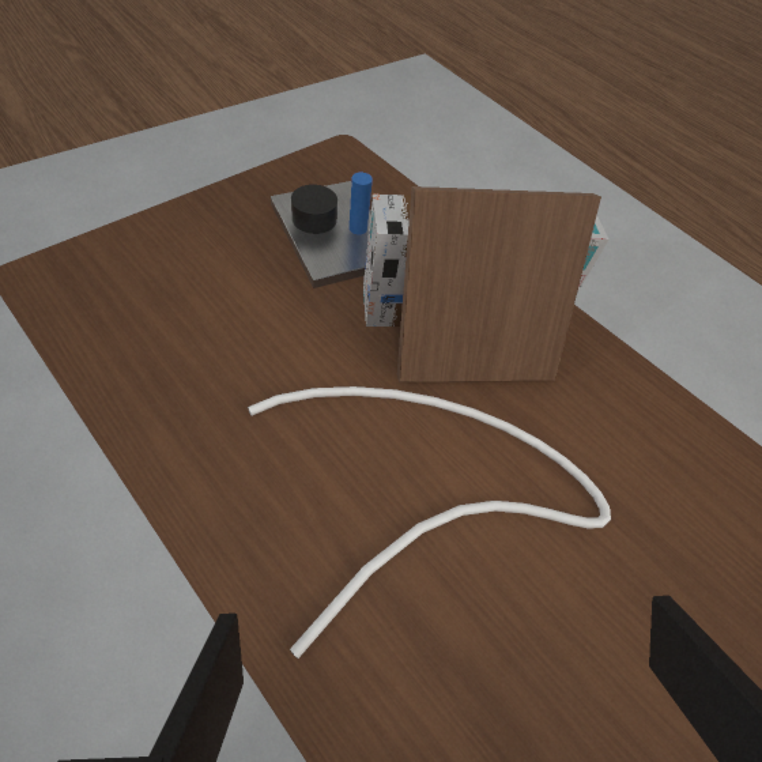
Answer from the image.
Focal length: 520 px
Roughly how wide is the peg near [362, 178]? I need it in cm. about 1.4 cm
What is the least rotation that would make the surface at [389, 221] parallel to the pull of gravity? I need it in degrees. about 90 degrees
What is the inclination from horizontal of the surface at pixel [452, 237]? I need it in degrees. about 63 degrees
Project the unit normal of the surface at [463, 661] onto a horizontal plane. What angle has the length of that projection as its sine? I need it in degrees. about 0 degrees
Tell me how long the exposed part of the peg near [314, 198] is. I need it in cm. about 1.7 cm
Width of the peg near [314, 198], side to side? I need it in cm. about 3.3 cm
